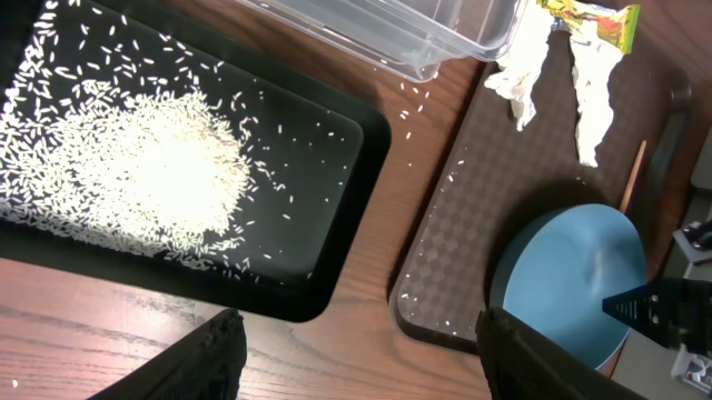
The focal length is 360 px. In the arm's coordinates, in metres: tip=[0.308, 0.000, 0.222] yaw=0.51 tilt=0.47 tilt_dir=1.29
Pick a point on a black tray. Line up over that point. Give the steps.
Black tray: pixel (325, 165)
Spot straight below the gripper: (266, 206)
Gap right in the picture ≈ 0.052 m
Gap up in the picture ≈ 0.035 m
Picture right, in the arm's axes = (cos(yaw), sin(yaw)) = (cos(0.51), sin(0.51)) = (0.873, 0.488)
Picture up, in the arm's axes = (-sin(yaw), cos(yaw)) = (-0.488, 0.873)
Move = gap right × picture right + gap up × picture up = 0.052 × (0.873, 0.488) + 0.035 × (-0.488, 0.873) = (0.028, 0.056) m
New position = tip + move = (0.308, 0.000) + (0.028, 0.056) = (0.336, 0.056) m
Length of the move = √(0.028² + 0.056²) = 0.063 m
Already lined up (within 0.02 m)? 0.063 ≥ 0.02, so no
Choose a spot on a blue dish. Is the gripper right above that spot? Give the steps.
Blue dish: pixel (572, 262)
Spot straight below the gripper: (266, 206)
Gap right in the picture ≈ 0.354 m
Gap up in the picture ≈ -0.084 m
Picture right, in the arm's axes = (cos(yaw), sin(yaw)) = (cos(0.51), sin(0.51)) = (0.873, 0.488)
Picture up, in the arm's axes = (-sin(yaw), cos(yaw)) = (-0.488, 0.873)
Move = gap right × picture right + gap up × picture up = 0.354 × (0.873, 0.488) + (-0.084) × (-0.488, 0.873) = (0.350, 0.099) m
New position = tip + move = (0.308, 0.000) + (0.350, 0.099) = (0.658, 0.099) m
Length of the move = √(0.350² + 0.099²) = 0.364 m
Lined up (within 0.02 m)? 0.364 ≥ 0.02, so no
